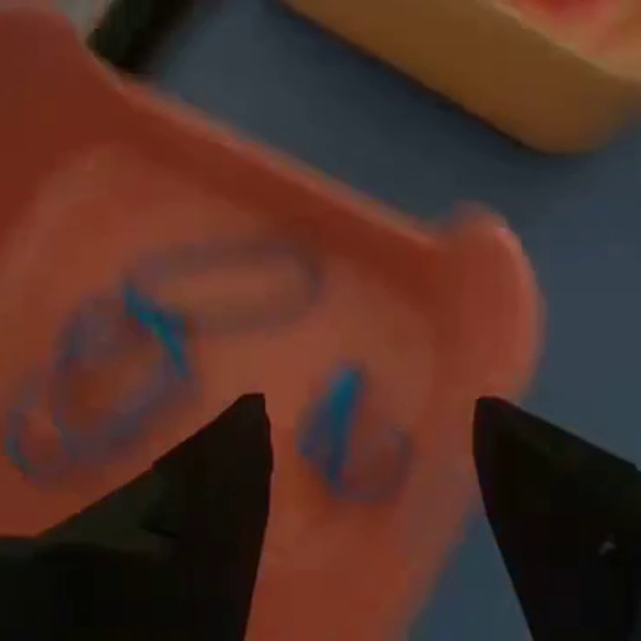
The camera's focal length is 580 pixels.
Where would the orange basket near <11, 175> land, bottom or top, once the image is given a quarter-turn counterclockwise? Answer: bottom
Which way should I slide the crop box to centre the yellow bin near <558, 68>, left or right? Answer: right
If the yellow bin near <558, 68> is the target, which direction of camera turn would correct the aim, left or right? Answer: right
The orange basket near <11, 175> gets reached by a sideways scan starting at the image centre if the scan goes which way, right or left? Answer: left
